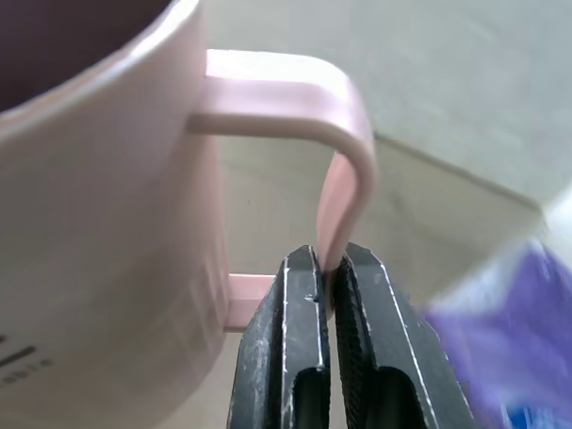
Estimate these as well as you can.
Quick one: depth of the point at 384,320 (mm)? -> Its depth is about 66 mm.
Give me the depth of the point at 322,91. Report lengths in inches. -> The depth is 2.4 in.
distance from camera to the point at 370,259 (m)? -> The camera is 0.080 m from the point at 370,259.
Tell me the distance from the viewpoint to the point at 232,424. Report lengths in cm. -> It's about 5.5 cm away.
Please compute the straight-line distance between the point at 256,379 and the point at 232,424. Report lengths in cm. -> About 0.7 cm.
